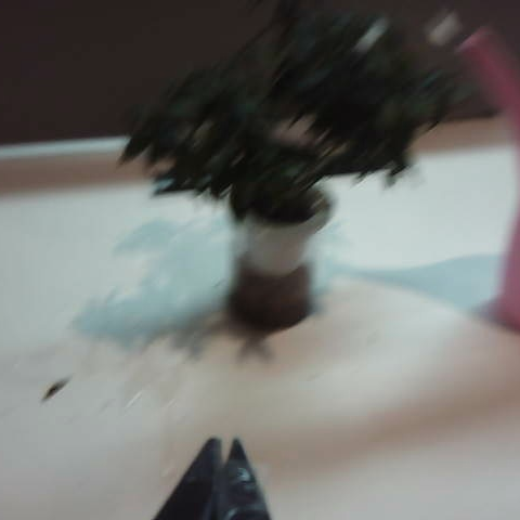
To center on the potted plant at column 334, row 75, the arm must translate right.
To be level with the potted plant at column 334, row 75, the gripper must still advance 12 inches.
